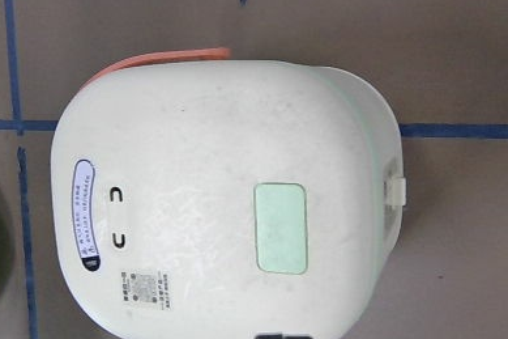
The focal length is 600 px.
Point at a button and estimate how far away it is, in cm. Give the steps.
Position in the image: (278, 202)
Edge pixels: (280, 183), (280, 272)
Size in pixels = 272 - 183 = 89 px
Physical size ≈ 4.4 cm
Depth = focal length × physical size / size in pixels = 600 × 4.4 / 89 = 29.7 cm
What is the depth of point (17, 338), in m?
0.625
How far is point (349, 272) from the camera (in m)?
0.294
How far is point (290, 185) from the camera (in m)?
0.289
